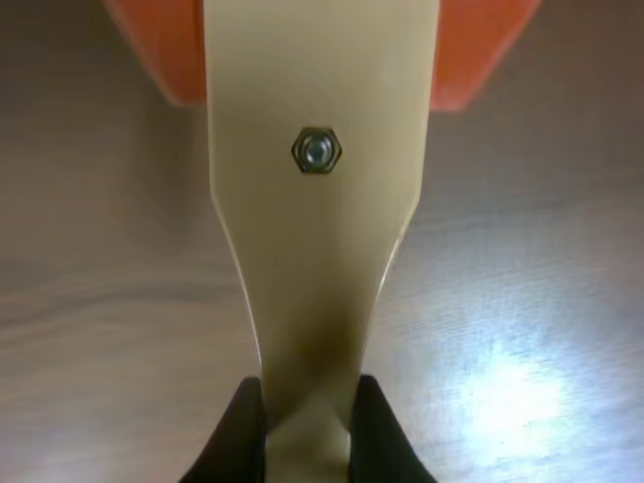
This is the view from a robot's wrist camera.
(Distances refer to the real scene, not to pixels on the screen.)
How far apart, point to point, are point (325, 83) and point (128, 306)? roughly 16.0 centimetres
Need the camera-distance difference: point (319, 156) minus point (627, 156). roughly -10.4 centimetres
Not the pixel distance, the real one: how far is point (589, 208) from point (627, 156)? roughly 2.3 centimetres
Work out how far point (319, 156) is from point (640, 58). roughly 15.9 centimetres
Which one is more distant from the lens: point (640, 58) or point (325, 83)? point (640, 58)
